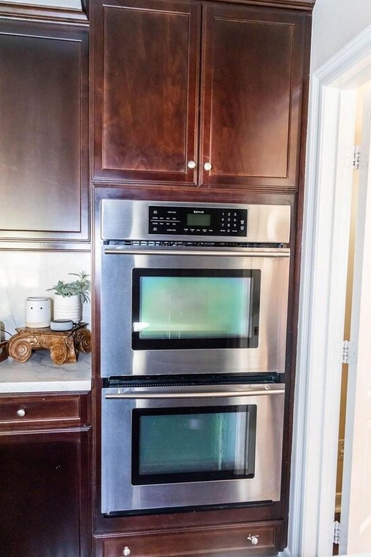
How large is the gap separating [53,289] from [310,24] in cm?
170

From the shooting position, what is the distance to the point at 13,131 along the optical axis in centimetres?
186

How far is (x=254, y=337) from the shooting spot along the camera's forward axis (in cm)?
178

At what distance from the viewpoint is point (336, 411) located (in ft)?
5.82

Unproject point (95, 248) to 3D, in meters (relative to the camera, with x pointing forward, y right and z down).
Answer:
(1.65, -0.36, -0.12)

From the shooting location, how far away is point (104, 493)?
170 cm

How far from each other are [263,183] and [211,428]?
3.50 feet

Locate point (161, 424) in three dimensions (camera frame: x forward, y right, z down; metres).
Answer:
(1.73, -0.10, 0.62)

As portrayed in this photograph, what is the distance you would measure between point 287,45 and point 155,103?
0.61 m

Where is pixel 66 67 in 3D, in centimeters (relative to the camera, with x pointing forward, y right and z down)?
(190, -54, -95)

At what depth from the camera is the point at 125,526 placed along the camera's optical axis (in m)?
1.73

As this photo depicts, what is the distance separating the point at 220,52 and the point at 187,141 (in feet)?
1.24

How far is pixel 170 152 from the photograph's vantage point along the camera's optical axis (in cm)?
171

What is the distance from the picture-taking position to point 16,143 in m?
1.87

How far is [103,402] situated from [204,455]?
0.50 meters

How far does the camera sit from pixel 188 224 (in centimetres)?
171

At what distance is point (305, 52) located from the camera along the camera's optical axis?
1.79 m

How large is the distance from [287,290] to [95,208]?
34.5 inches
